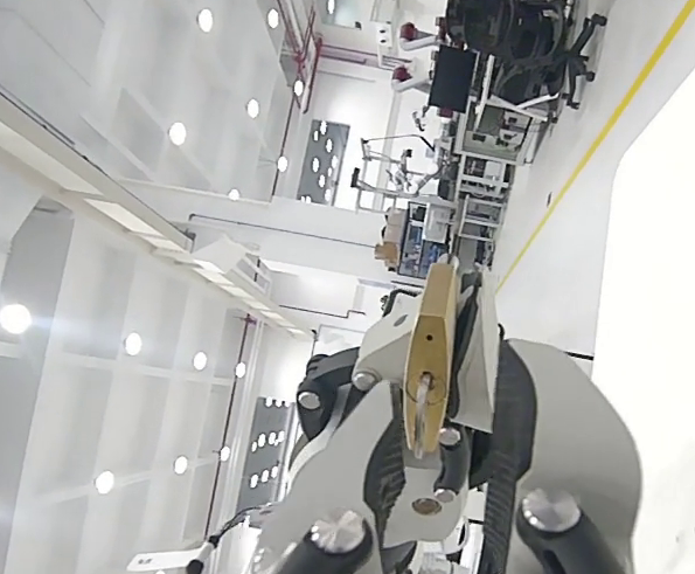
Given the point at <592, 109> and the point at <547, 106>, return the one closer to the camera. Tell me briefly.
The point at <592, 109> is in front.
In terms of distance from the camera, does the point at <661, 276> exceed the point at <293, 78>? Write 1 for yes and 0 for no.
0
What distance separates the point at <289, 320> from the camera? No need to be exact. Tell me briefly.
Somewhere near 7.0 m.
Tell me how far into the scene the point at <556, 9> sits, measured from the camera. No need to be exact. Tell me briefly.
4.7 m, roughly.
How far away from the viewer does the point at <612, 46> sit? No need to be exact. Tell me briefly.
Looks like 3.6 m.
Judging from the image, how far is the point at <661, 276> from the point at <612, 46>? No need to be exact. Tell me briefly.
About 3.9 m, straight-line.
